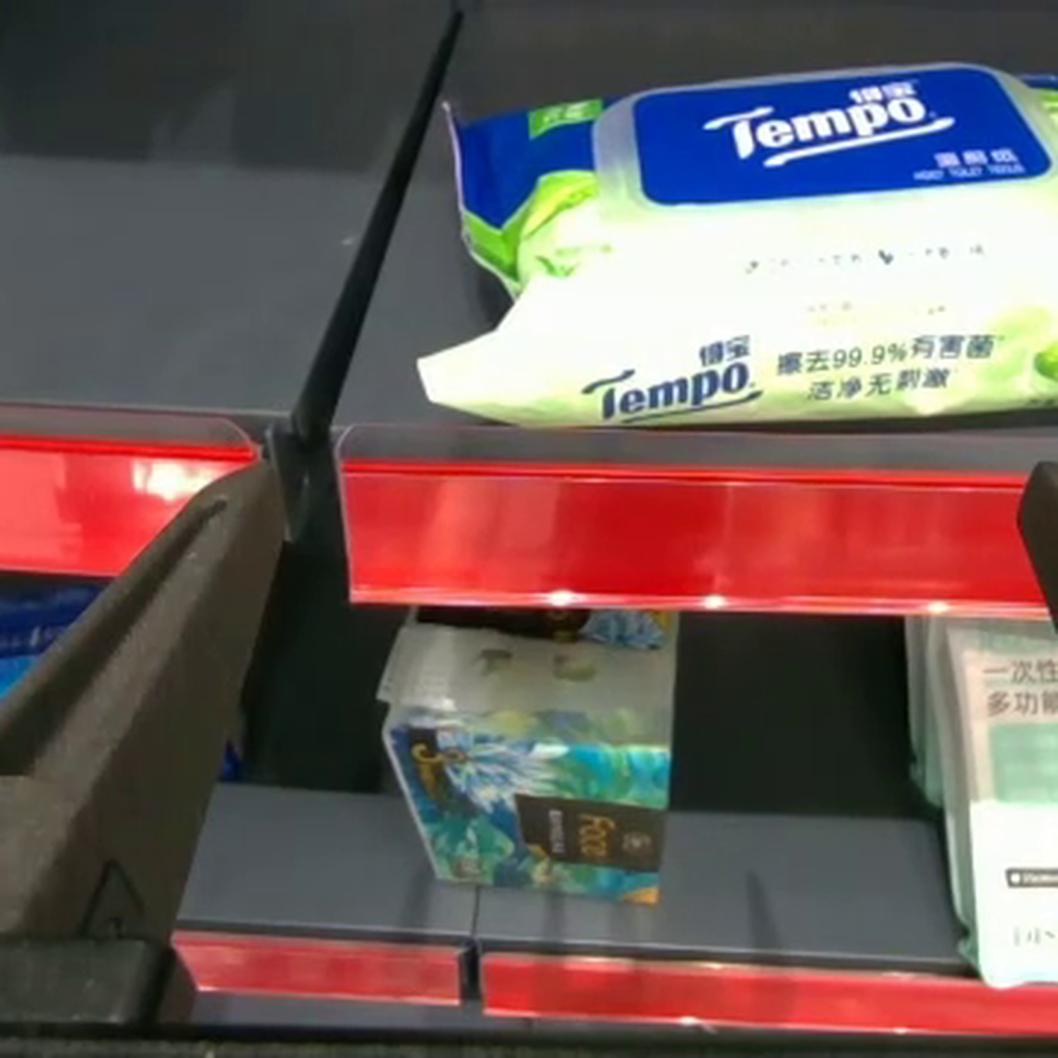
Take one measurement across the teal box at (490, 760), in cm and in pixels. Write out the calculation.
Actual span ≈ 13.2 cm
Endpoints: (391, 756), (667, 769)
Apparent span = sqrt((667 - 391)^2 + (769 - 756)^2) = 276 px
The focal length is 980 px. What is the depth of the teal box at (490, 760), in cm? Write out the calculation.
Distance = focal length * actual span / apparent span = 980 * 13.2 / 276 = 46.9 cm
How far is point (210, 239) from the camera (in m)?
0.308
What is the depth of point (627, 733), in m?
0.441
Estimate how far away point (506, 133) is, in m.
0.278
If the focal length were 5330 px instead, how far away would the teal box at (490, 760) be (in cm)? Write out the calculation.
Distance = focal length * actual span / apparent span = 5330 * 13.2 / 276 = 254.9 cm
